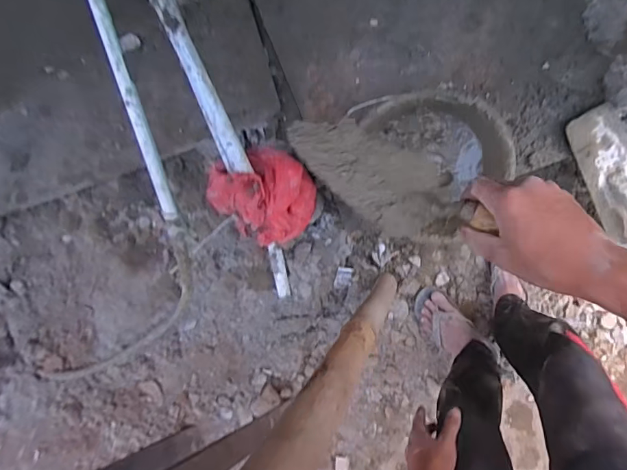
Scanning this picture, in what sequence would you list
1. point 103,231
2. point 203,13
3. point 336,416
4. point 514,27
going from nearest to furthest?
point 336,416, point 514,27, point 203,13, point 103,231

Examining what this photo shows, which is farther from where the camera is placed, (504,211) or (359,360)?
(359,360)

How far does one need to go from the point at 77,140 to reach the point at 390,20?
784mm

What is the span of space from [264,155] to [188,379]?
71.8 centimetres

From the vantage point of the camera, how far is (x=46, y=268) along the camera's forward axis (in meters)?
1.314

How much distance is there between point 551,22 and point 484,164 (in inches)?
13.61

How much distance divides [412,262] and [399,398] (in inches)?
14.26

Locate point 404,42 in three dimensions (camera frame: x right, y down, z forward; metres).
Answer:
(0.200, -0.418, 0.894)

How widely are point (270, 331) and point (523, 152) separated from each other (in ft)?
2.508

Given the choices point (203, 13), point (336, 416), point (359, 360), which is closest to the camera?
point (336, 416)

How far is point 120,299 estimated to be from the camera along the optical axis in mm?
1212

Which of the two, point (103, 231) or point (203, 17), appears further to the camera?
point (103, 231)

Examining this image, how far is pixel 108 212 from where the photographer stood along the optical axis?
1202 mm

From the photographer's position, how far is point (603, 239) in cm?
32.3

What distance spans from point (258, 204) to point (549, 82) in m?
0.673

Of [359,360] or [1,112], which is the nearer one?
[359,360]

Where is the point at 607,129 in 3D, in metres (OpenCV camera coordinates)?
(0.636, -0.227, 0.849)

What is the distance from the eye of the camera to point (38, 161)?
1150 millimetres

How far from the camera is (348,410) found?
122.5 centimetres

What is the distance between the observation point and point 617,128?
845 mm

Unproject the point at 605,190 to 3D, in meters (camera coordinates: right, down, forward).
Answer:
(0.675, -0.101, 0.920)

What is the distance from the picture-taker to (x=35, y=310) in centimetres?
138.4

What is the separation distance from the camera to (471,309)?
1118mm
